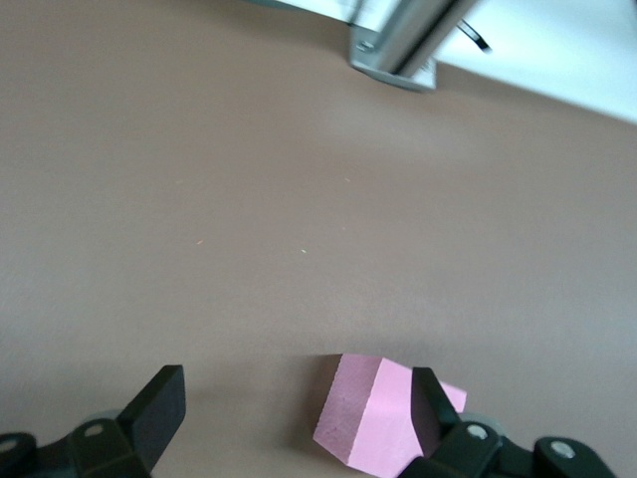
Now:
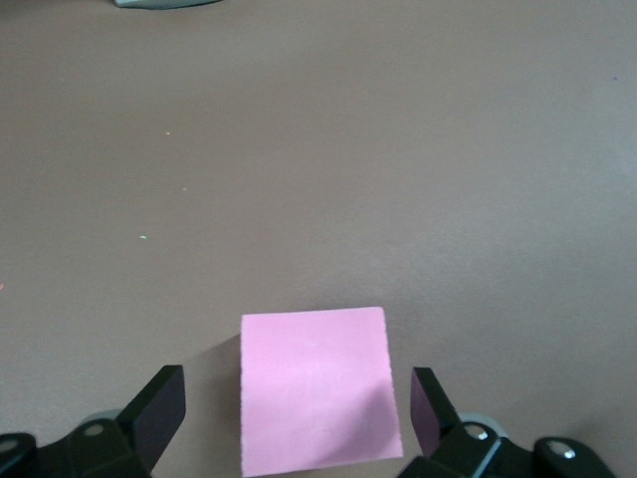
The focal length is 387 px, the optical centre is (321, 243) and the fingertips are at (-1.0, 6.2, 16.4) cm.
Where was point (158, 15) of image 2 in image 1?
[375, 85]
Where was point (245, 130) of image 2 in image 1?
[398, 202]
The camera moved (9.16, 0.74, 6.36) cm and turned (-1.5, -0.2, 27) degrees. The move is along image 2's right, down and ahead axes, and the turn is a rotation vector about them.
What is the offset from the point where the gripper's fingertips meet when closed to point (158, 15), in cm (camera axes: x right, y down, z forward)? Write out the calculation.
In image 1: (375, 85)
Lens distortion: small
Without the rotation = (375, 85) rotated by (1.5, 0.2, -27) degrees = (296, 66)
Parallax in x = 296 - 158 = 138 px
Pixels from centre = 296 - 321 = -25 px
Depth = (focal length * move right - pixels from centre * move ahead) / parallax = (387 * 9.16 - (-25) * 6.36) / 138 = (3544.92 - (-159)) / 138 = 3703.92 / 138 = 26.8 cm
Right of the camera: about -11.4 cm
Down from the camera: about -16.0 cm
From the fingertips = (right, down, depth) - fingertips = (-11.4, -16.0, 26.8) - (-1.0, 6.2, 16.4) = (-10.4, -22.2, 10.4) cm
Between the fingers? no
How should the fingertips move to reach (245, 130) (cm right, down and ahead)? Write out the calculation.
In image 1: (398, 202)
Lens distortion: small
Without the rotation = (398, 202) rotated by (1.5, 0.2, -27) degrees = (370, 161)
Parallax in x = 370 - 245 = 125 px
Pixels from centre = 370 - 321 = 49 px
Depth = (focal length * move right - pixels from centre * move ahead) / parallax = (387 * 9.16 - 49 * 6.36) / 125 = (3544.92 - 311.64) / 125 = 3233.28 / 125 = 25.9 cm
Right of the camera = (x - centre x) * depth / focal length = (245 - 321) * 25.9 / 387 = -5.1 cm
Down from the camera = (y - centre y) * depth / focal length = (130 - 243) * 25.9 / 387 = -7.6 cm
From the fingertips = (right, down, depth) - fingertips = (-5.1, -7.6, 25.9) - (-1.0, 6.2, 16.4) = (-4.1, -13.8, 9.5) cm
Between the fingers? no
